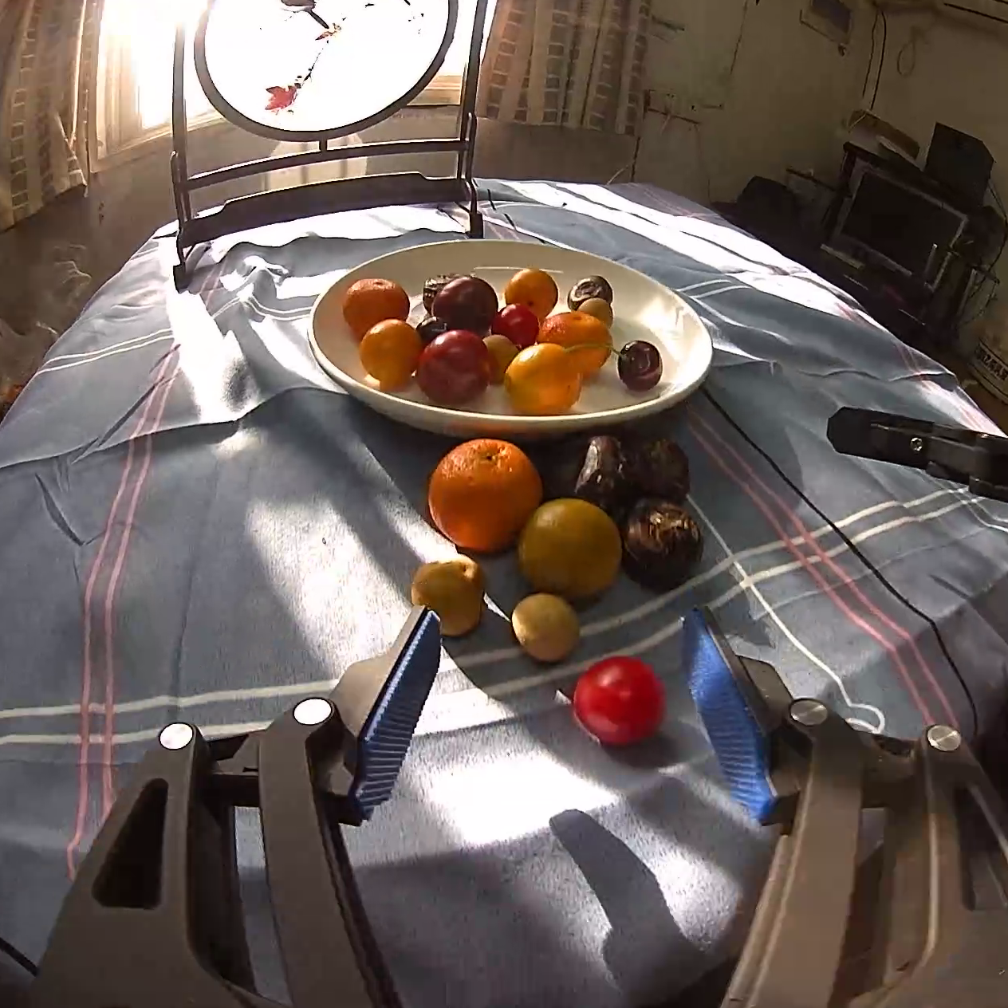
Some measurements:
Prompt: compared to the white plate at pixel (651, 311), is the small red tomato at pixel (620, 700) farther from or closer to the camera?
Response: closer

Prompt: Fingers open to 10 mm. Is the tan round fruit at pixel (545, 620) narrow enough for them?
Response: no

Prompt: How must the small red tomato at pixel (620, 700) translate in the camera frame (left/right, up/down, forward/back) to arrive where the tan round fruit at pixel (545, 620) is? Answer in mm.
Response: left by 23, up by 18, forward by 26

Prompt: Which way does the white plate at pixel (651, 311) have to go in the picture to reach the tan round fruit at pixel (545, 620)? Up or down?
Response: down

